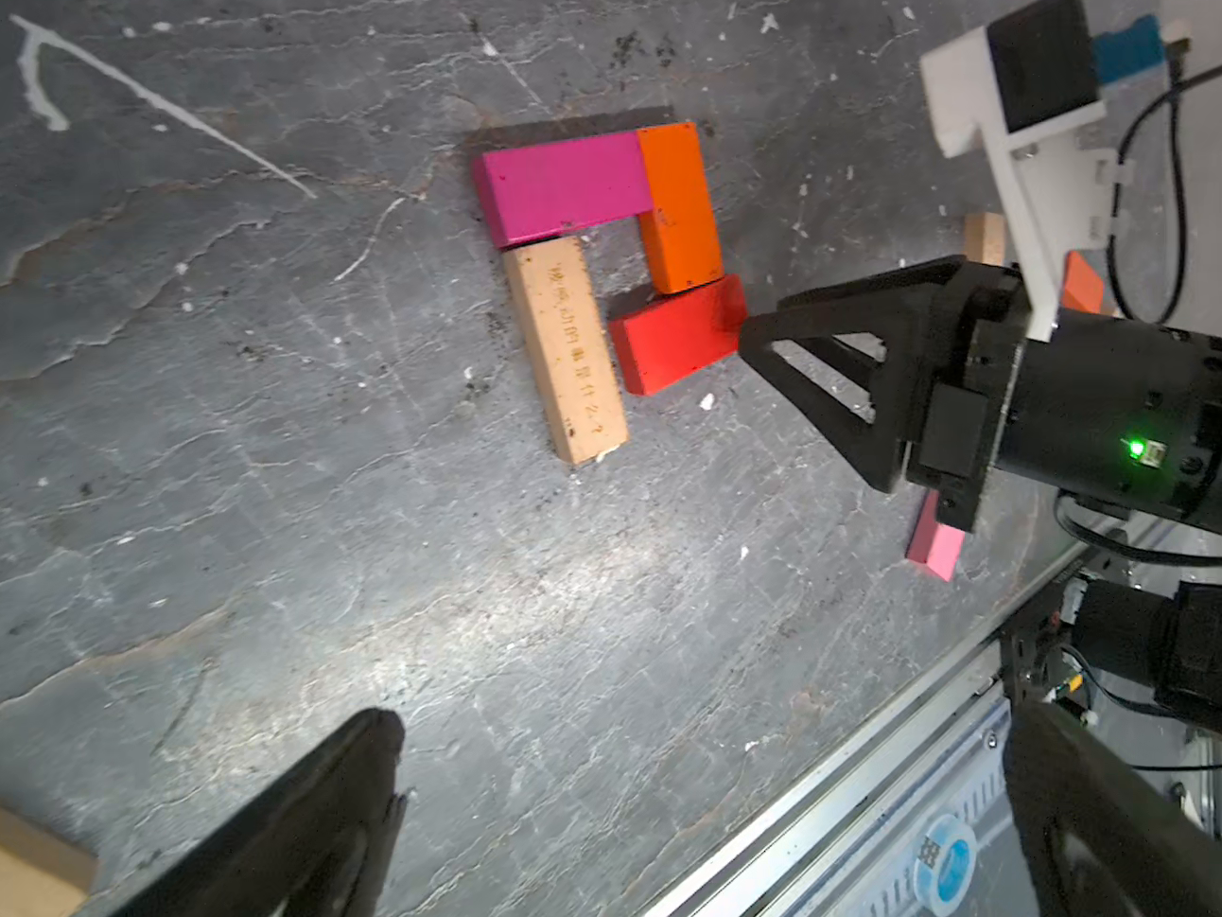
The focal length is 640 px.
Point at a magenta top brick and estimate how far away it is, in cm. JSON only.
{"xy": [561, 186], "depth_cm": 22.3}
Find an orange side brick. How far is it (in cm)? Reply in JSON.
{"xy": [681, 241], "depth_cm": 25.5}
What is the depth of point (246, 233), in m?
0.183
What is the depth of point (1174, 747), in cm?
66.0
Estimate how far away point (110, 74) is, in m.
0.164
